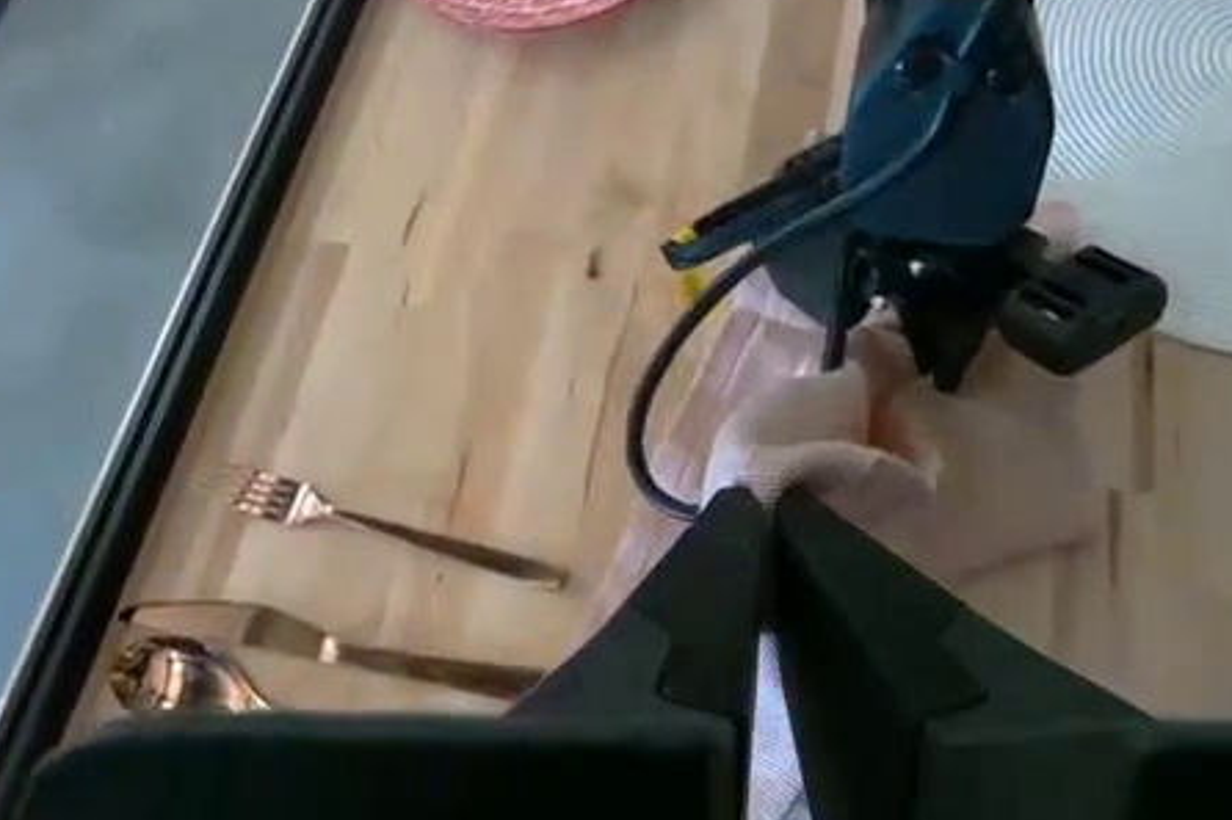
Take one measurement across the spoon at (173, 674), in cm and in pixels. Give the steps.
True span: about 6.7 cm
Opposite edges: (108, 676), (244, 672)
Apparent span = sqrt((244 - 108)^2 + (676 - 672)^2) = 136 px
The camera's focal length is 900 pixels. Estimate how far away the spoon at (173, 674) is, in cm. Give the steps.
Distance = focal length * true span / apparent span = 900 * 6.7 / 136 = 44.3 cm
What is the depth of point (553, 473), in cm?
45.1
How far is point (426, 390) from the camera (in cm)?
47.8
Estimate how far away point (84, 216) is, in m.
1.54
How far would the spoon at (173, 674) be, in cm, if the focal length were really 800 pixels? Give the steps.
Distance = focal length * true span / apparent span = 800 * 6.7 / 136 = 39.4 cm
